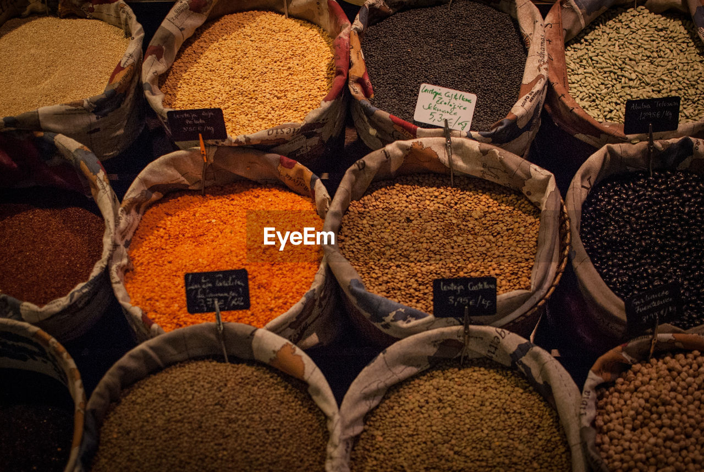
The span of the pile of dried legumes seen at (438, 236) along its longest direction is 27 cm.
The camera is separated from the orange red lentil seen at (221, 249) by 94 cm.
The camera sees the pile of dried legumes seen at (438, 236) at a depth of 94 cm.
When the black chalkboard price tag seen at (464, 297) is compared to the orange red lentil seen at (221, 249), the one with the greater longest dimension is the orange red lentil.
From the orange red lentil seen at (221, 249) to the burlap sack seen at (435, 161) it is 33 cm.
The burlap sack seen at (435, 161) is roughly 32 cm across.
